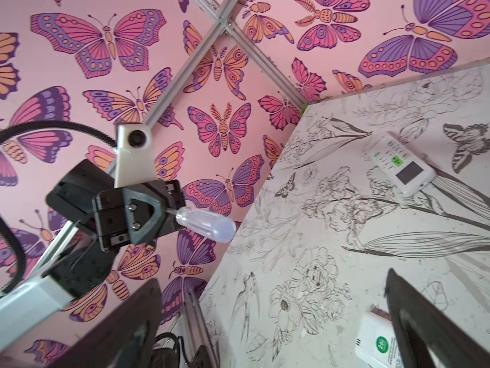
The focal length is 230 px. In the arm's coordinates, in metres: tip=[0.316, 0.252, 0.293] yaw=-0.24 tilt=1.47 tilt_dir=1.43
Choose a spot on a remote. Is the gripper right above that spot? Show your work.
Remote: at (375, 345)
Where the gripper would land: below the picture
Error right in the picture ≈ -0.084 m
Error up in the picture ≈ 0.060 m
Picture right, in the arm's axes = (cos(yaw), sin(yaw)) = (cos(-0.24), sin(-0.24)) = (0.971, -0.238)
Picture up, in the arm's axes = (-sin(yaw), cos(yaw)) = (0.238, 0.971)
Move = error right * picture right + error up * picture up = -0.084 * (0.971, -0.238) + 0.060 * (0.238, 0.971) = (-0.067, 0.078) m
Target = tip + move = (0.316, 0.252) + (-0.067, 0.078) = (0.249, 0.330) m
Length of the move = sqrt((-0.067)^2 + 0.078^2) = 0.103 m
Lined up (within 0.02 m)? 0.103 >= 0.02, so no
